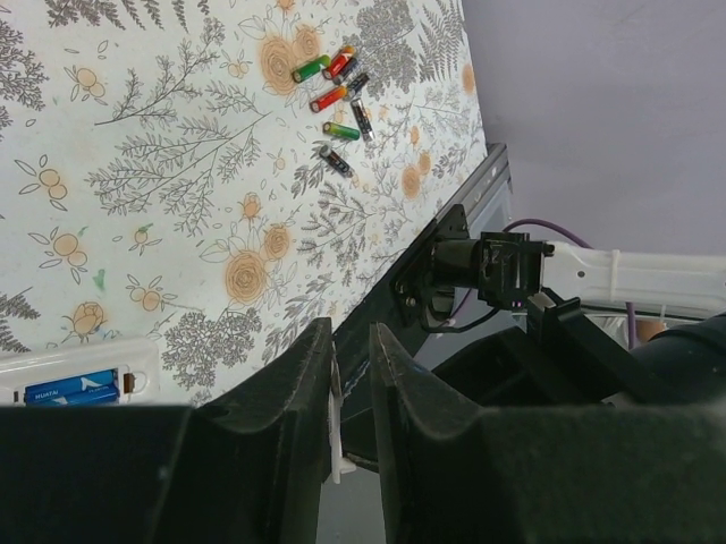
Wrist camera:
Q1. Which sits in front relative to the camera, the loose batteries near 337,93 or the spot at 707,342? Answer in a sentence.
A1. For the loose batteries near 337,93 versus the spot at 707,342, closer to the camera is the spot at 707,342.

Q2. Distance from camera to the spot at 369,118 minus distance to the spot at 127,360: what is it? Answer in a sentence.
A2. Compared with the spot at 127,360, the spot at 369,118 is farther from the lens by 19.6 centimeters.

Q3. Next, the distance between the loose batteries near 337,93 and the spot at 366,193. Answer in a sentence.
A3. The distance from the loose batteries near 337,93 to the spot at 366,193 is 10.4 centimeters.

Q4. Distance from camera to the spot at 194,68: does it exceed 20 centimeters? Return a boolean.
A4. True

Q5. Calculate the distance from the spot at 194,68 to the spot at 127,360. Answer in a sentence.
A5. Between the spot at 194,68 and the spot at 127,360, the distance is 19.6 centimeters.

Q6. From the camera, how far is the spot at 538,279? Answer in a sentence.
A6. The depth of the spot at 538,279 is 46.6 centimeters.

